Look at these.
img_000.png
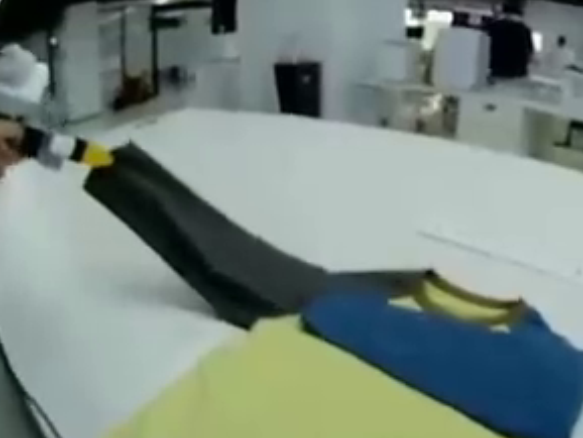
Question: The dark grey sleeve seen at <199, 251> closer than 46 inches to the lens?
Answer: yes

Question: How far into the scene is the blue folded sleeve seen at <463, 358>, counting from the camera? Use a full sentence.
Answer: Along the camera's viewing axis, the blue folded sleeve seen at <463, 358> is 14.8 inches out.

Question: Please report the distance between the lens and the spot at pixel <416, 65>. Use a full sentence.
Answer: The spot at pixel <416, 65> appears at a camera distance of 105.2 inches.

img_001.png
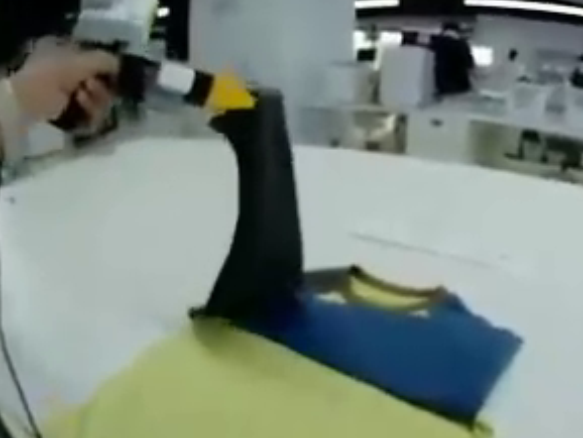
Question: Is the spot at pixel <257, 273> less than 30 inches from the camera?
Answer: yes

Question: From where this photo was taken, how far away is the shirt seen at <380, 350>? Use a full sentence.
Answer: The depth at the shirt seen at <380, 350> is 16.3 inches.

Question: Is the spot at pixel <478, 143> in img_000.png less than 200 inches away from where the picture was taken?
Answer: yes

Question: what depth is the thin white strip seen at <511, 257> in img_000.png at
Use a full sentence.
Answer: The z-distance from the camera to the thin white strip seen at <511, 257> in img_000.png is 22.0 inches.

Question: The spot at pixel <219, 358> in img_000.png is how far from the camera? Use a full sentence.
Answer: The spot at pixel <219, 358> in img_000.png sits 16.6 inches from the camera.

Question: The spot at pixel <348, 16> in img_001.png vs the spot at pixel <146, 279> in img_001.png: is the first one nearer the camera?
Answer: no

